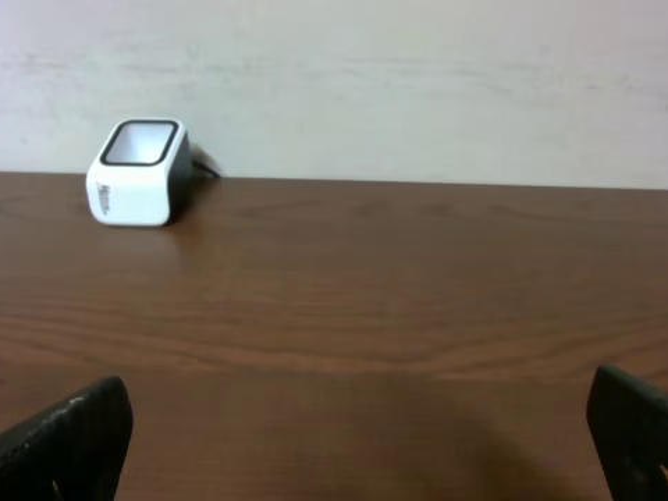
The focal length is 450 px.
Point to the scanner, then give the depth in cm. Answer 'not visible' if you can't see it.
<142, 176>, 46.5 cm

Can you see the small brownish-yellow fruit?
nope

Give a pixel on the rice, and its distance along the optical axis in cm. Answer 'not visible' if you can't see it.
not visible

